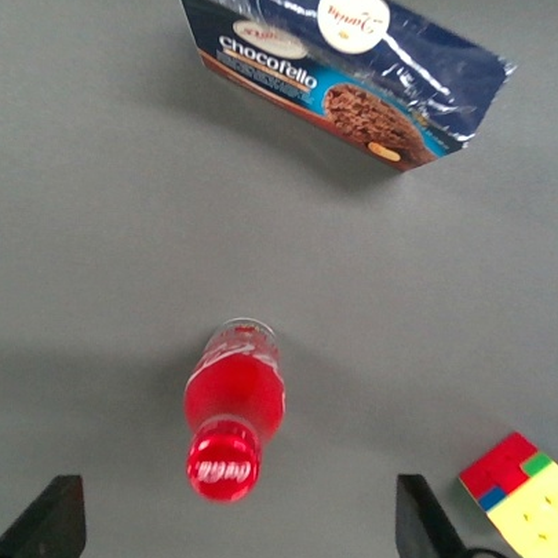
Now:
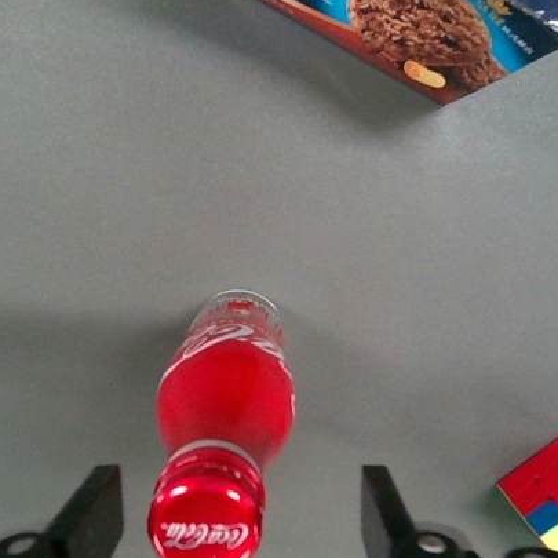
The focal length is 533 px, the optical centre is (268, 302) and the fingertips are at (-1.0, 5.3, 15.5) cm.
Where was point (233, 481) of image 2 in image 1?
[241, 438]
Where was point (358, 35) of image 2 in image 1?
[333, 124]
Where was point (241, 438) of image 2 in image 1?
[245, 418]
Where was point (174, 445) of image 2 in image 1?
[198, 423]
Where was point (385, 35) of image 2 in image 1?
[351, 125]
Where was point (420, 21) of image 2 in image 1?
[375, 119]
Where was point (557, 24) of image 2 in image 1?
[458, 135]
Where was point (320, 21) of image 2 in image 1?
[304, 113]
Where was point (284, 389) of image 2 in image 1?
[277, 389]
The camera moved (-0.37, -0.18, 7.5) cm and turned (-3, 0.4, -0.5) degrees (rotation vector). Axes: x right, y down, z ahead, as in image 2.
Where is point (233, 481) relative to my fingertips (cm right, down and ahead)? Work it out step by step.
In image 1: (241, 438)
Lens distortion: small
With the camera's turn undone = (241, 438) rotated by (3, -0.4, 0.5) degrees = (237, 408)
Parallax in y = 408 - 481 = -73 px
Pixels from centre = 408 - 302 = 106 px
Depth = (focal length * move down - pixels from centre * move ahead) / parallax = (533 * (-0.18) - 106 * 7.5) / (-73) = (-95.94 - 795) / (-73) = -890.94 / (-73) = 12.2 cm
Right of the camera = (x - centre x) * depth / focal length = (233 - 268) * 12.2 / 533 = -0.8 cm
Down from the camera = (y - centre y) * depth / focal length = (481 - 302) * 12.2 / 533 = 4.1 cm
Offset = (right, down, depth) - fingertips = (-0.8, 4.1, 12.2) - (-1.0, 5.3, 15.5) = (0.2, -1.2, -3.3) cm
Between the fingers? maybe
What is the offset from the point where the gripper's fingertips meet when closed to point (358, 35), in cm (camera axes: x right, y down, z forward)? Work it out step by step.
In image 1: (333, 124)
Lens distortion: small
With the camera's turn undone = (333, 124) rotated by (3, -0.4, 0.5) degrees = (332, 93)
Parallax in y = 93 - 35 = 58 px
Pixels from centre = 93 - 302 = -209 px
Depth = (focal length * move down - pixels from centre * move ahead) / parallax = (533 * (-0.18) - (-209) * 7.5) / 58 = (-95.94 - (-1567.5)) / 58 = 1471.56 / 58 = 25.4 cm
Right of the camera = (x - centre x) * depth / focal length = (358 - 268) * 25.4 / 533 = 4.3 cm
Down from the camera = (y - centre y) * depth / focal length = (35 - 302) * 25.4 / 533 = -12.7 cm
Offset = (right, down, depth) - fingertips = (4.3, -12.7, 25.4) - (-1.0, 5.3, 15.5) = (5.3, -18.0, 9.9) cm
Between the fingers? no
